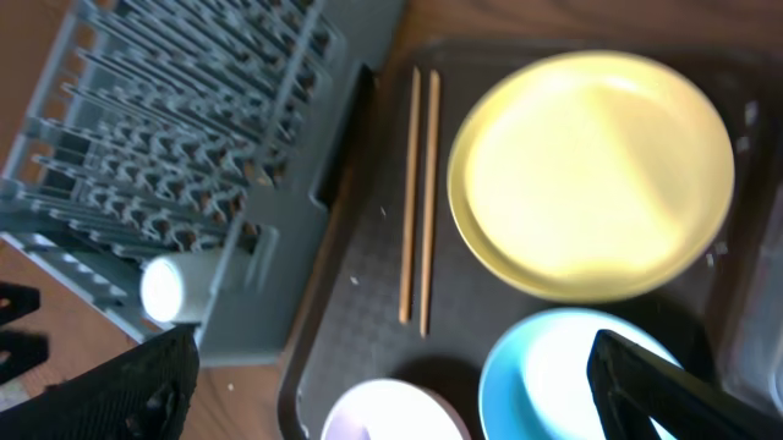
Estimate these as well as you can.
Alignment to the light blue bowl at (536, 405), two components please: lateral and vertical.
a: right by 104 mm; up by 164 mm
b: left by 104 mm; down by 164 mm
c: right by 104 mm; down by 164 mm
d: left by 104 mm; up by 164 mm
c
How far forward until the jaws are level with the light blue bowl?
a: 127 mm
b: 71 mm
c: 40 mm
d: 227 mm
a
